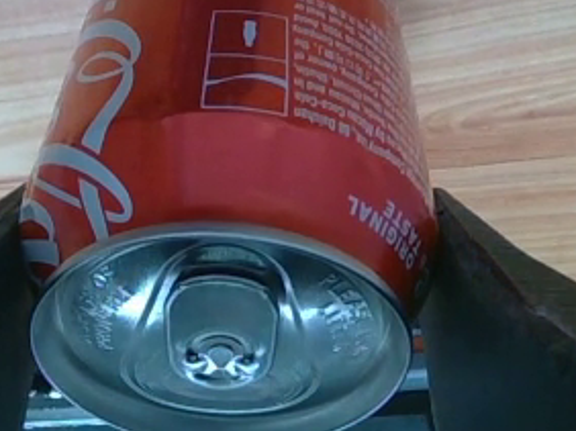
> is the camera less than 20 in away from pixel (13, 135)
yep
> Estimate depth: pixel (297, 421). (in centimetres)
13.3 cm
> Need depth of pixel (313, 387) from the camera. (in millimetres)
127 mm
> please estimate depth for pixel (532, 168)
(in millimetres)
238 mm
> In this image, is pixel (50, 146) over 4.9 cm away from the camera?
yep
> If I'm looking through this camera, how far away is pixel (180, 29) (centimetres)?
12.0 cm
